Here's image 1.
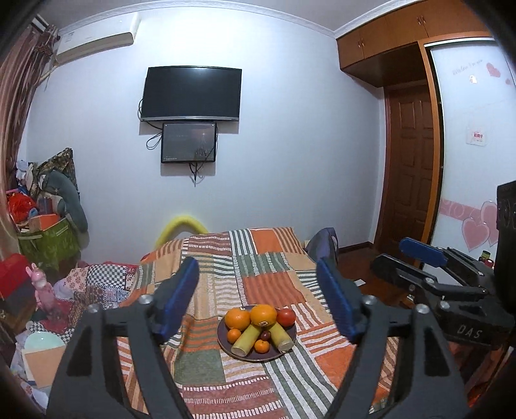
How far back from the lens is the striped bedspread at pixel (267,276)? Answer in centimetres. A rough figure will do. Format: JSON {"estimate_cm": 67}
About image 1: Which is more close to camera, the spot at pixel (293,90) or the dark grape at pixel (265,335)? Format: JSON {"estimate": "dark grape at pixel (265,335)"}
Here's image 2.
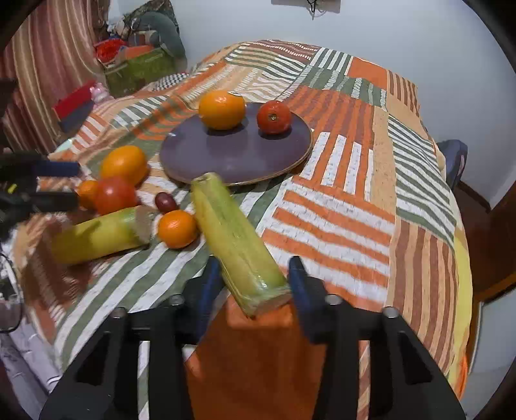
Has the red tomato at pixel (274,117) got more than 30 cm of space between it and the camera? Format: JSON {"estimate": false}
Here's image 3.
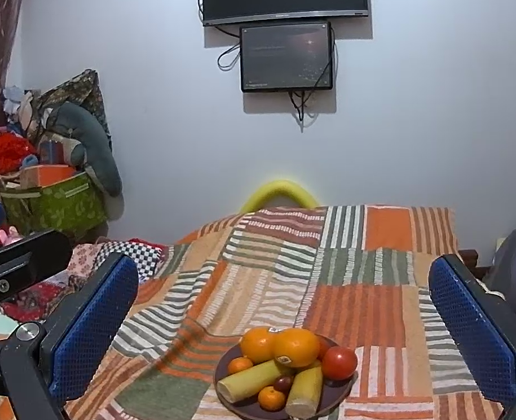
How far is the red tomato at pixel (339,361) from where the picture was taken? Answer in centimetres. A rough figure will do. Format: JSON {"estimate_cm": 42}
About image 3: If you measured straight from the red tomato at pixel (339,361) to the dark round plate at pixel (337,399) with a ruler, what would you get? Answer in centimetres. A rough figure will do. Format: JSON {"estimate_cm": 5}
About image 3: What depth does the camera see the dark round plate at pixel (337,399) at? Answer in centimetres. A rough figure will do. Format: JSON {"estimate_cm": 39}
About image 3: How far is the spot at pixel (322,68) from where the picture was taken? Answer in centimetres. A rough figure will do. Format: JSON {"estimate_cm": 132}
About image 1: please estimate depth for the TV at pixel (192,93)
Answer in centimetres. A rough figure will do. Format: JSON {"estimate_cm": 119}
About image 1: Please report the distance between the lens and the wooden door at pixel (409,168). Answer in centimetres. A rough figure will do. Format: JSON {"estimate_cm": 160}
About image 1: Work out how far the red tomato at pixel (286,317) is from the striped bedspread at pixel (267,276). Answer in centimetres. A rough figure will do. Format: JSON {"estimate_cm": 25}
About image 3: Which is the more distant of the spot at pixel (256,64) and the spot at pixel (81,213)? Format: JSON {"estimate": "spot at pixel (81,213)"}
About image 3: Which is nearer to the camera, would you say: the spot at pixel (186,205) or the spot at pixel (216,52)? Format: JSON {"estimate": "spot at pixel (216,52)"}
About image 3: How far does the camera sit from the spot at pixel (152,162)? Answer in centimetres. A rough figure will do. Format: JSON {"estimate_cm": 171}
